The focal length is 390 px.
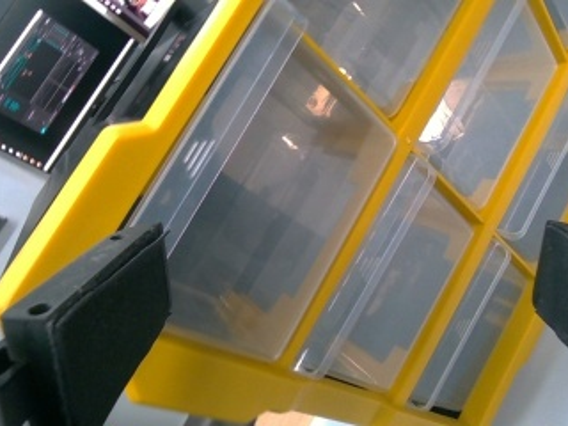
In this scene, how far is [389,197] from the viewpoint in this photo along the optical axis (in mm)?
178

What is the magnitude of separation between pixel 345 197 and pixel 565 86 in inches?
7.26

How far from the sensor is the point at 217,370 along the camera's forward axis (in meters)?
0.15

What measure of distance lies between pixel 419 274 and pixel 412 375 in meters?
0.06

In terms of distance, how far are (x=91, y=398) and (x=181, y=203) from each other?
0.07 m

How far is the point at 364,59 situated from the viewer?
164 mm

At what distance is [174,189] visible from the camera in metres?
0.12

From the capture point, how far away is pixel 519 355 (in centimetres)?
26.5

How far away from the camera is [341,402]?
0.19 meters

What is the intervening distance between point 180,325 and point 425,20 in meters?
0.17

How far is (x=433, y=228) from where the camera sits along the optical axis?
0.21 meters

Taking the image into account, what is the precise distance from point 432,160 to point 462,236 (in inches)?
2.43

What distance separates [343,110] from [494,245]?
140 millimetres

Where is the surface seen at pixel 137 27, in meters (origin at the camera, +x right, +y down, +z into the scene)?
(-0.536, -0.684, 1.454)

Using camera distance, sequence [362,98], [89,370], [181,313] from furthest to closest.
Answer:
[362,98], [181,313], [89,370]

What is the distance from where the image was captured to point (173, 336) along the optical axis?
13.9 cm

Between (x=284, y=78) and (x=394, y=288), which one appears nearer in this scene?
(x=284, y=78)

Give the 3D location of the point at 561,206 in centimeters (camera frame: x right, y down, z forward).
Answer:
(21.1, -0.5, 27.7)

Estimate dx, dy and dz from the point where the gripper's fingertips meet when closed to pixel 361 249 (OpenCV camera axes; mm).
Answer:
(18, 9, 64)

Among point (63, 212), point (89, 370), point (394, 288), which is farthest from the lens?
point (394, 288)

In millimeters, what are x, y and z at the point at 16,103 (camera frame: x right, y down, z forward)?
(-888, -365, 1344)

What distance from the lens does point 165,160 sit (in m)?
0.12

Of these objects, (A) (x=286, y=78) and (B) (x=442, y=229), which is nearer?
(A) (x=286, y=78)

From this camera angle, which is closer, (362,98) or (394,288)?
(362,98)

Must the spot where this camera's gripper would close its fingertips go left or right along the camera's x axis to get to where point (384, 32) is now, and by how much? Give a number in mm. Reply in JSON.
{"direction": "right", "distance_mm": 27}

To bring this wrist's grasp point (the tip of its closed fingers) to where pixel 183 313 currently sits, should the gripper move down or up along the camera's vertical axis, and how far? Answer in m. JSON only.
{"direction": "down", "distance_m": 0.029}

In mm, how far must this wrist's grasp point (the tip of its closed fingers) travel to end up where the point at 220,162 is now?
47
